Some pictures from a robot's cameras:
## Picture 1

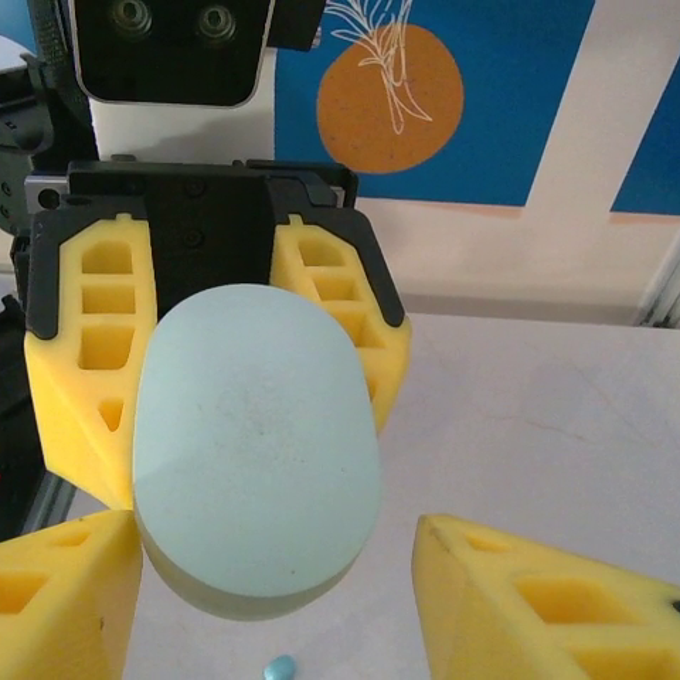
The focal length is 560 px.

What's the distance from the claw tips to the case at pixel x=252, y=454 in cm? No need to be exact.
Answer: 2 cm
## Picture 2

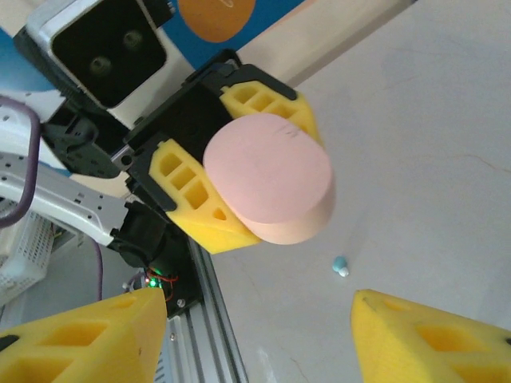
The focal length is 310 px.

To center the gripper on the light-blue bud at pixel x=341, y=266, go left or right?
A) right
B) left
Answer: A
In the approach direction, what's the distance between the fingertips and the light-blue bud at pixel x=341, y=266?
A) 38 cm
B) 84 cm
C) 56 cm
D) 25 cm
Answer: D
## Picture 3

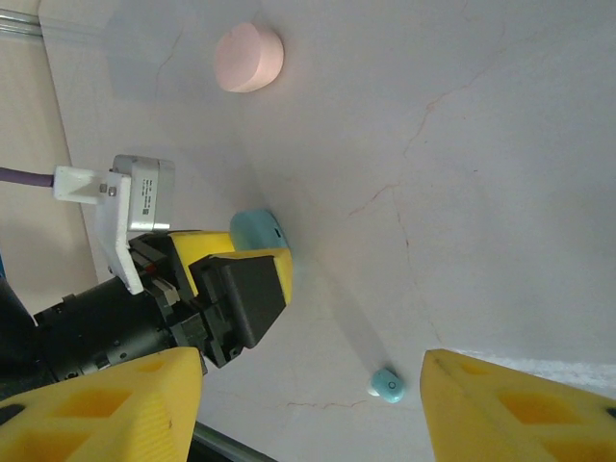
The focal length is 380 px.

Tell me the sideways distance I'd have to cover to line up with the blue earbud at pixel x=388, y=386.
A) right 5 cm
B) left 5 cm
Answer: A
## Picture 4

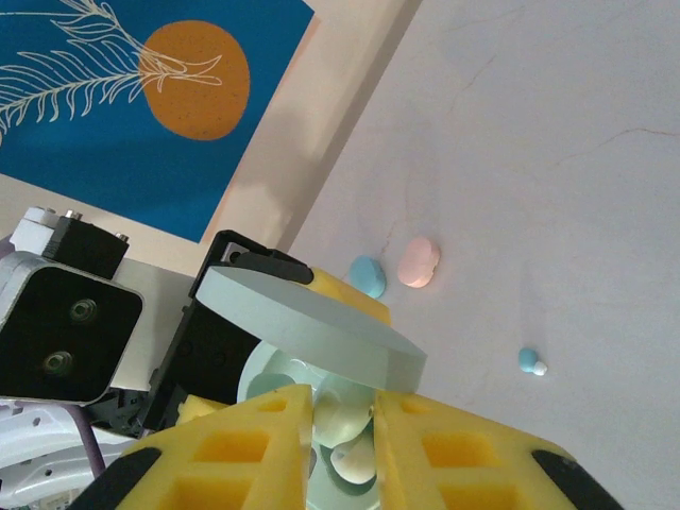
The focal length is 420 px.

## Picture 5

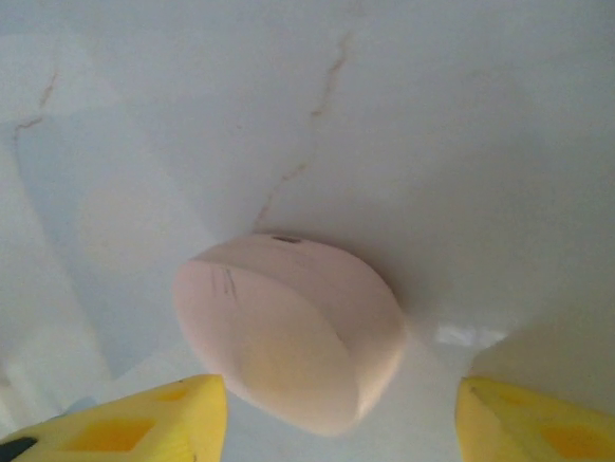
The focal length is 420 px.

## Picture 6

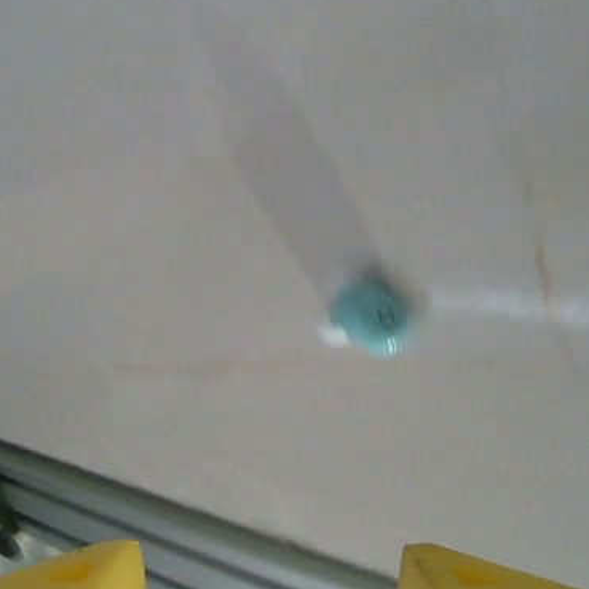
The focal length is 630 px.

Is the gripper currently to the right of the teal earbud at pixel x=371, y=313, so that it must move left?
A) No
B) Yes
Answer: A
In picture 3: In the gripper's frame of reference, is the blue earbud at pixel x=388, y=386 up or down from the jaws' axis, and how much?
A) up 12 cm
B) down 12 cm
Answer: B
